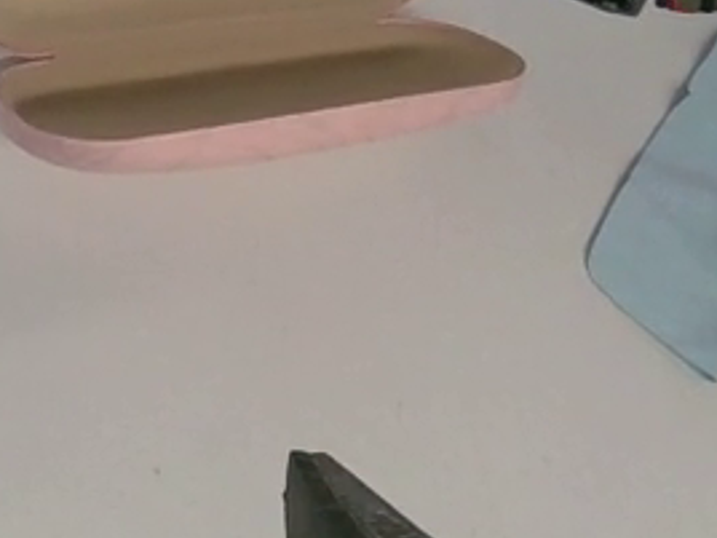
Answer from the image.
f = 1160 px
Query: Does the point at x=84, y=351 sit beyond the 10 centimetres mark from the camera?
Result: yes
Query: Does the point at x=595, y=499 sit beyond the 31 centimetres mark from the camera?
Result: yes
Query: Does the point at x=670, y=525 sit beyond the 55 centimetres mark from the camera?
Result: no
Query: Does the point at x=691, y=461 sit beyond the 70 centimetres mark from the camera?
Result: no
Query: Does the point at x=646, y=386 sit beyond the 73 centimetres mark from the camera?
Result: no
